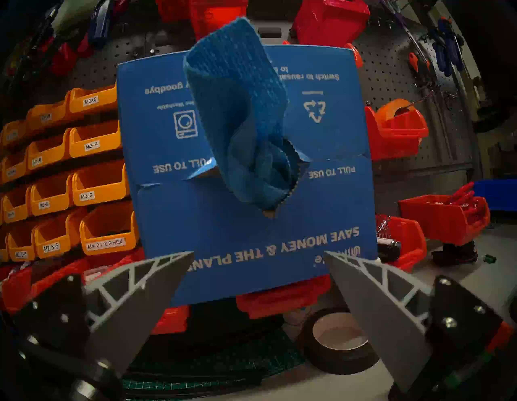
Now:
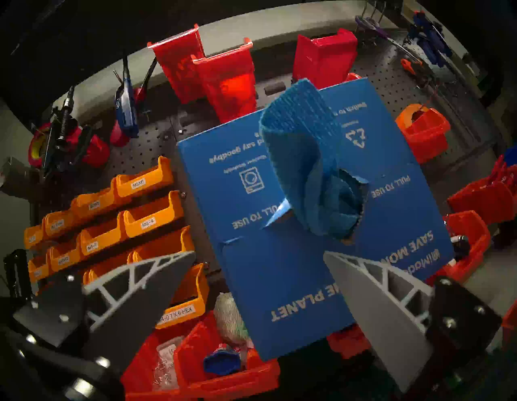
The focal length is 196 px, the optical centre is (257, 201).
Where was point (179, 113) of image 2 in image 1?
[157, 31]
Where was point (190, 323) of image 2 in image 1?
[118, 255]
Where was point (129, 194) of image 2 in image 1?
[79, 110]
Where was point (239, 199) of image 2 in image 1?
[167, 142]
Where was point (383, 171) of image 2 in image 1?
[330, 154]
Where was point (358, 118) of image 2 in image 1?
[324, 89]
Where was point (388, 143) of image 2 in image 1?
[346, 126]
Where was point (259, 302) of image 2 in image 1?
[167, 252]
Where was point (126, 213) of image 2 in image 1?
[73, 130]
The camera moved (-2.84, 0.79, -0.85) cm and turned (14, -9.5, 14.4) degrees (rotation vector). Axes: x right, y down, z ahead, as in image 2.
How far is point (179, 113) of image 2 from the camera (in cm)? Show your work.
Same point in image 1: (157, 31)
Lens distortion: too large to triangulate
Depth ≈ 45.8 cm
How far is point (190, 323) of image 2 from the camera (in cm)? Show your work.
Same point in image 1: (118, 255)
Lens distortion: too large to triangulate
Depth ≈ 30.0 cm
